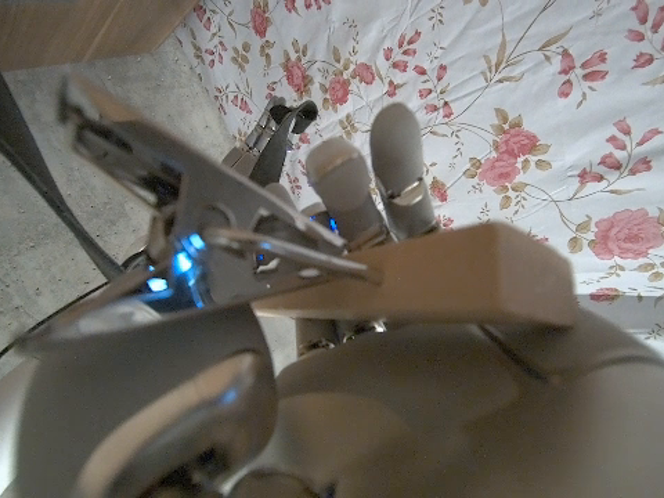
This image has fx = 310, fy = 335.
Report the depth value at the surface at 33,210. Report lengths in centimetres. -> Around 59 centimetres
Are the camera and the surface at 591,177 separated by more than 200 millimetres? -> Yes
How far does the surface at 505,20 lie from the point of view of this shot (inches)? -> Around 18 inches
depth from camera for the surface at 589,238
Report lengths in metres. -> Around 0.51 metres
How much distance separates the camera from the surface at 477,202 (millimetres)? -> Around 588 millimetres
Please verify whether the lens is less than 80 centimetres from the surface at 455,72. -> Yes
